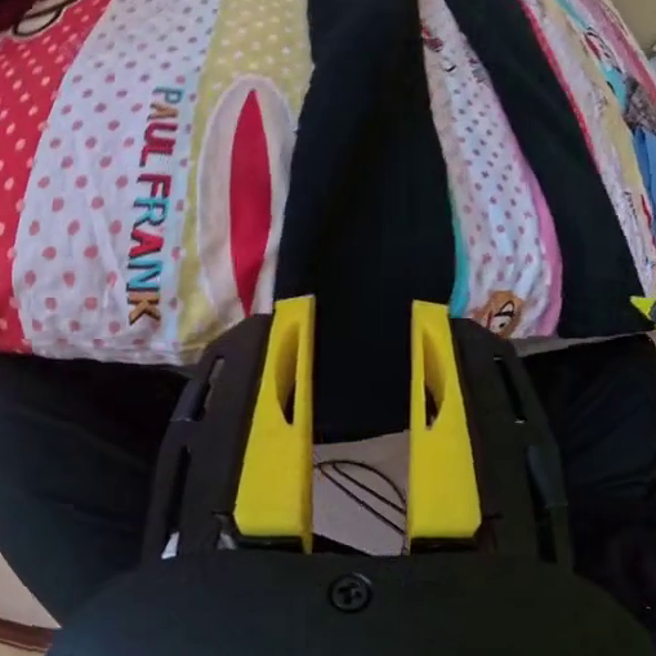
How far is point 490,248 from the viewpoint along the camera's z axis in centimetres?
31.8

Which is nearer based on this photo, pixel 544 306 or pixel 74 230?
pixel 74 230

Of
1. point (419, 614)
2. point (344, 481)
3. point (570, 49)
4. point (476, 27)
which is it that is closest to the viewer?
point (419, 614)

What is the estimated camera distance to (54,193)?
207mm

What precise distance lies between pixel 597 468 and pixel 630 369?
0.549 ft

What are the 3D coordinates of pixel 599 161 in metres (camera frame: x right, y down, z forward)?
(0.445, -0.276, 0.454)

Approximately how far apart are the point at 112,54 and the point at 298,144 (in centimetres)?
19.8

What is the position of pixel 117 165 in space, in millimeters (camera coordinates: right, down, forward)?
(-154, -113, 224)

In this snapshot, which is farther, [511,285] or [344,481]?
[344,481]

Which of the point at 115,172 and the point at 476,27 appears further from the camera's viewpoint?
the point at 476,27

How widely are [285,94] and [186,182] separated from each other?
0.128 meters

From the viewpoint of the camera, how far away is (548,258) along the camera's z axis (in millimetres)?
334

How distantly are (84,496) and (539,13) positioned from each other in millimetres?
1054

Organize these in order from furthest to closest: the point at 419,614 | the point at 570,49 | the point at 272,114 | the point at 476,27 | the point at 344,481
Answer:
the point at 344,481
the point at 570,49
the point at 476,27
the point at 272,114
the point at 419,614

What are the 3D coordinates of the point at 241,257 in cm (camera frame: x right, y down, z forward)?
(-6.1, -4.9, 25.0)

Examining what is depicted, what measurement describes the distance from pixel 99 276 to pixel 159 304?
0.152ft

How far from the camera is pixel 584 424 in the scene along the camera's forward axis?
40.7 cm

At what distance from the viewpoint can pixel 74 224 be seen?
0.694 ft

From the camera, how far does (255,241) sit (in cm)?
25.3

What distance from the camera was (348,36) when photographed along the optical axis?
11.02 inches

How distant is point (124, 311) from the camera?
0.233 metres

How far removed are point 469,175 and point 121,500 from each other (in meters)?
0.417

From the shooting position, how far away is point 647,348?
1.449 ft
